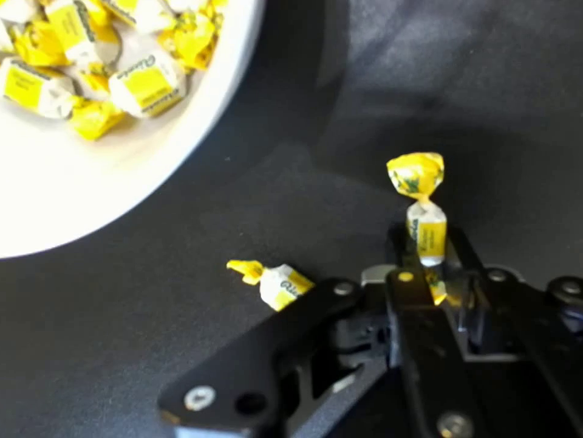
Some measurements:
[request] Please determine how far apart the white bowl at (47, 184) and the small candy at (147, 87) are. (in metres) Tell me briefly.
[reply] About 0.046 meters, straight-line.
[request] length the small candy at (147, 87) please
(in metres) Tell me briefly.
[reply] I'd put the small candy at (147, 87) at 0.025 meters.
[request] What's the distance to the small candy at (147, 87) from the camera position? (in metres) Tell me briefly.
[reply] Roughly 0.147 meters from the viewpoint.
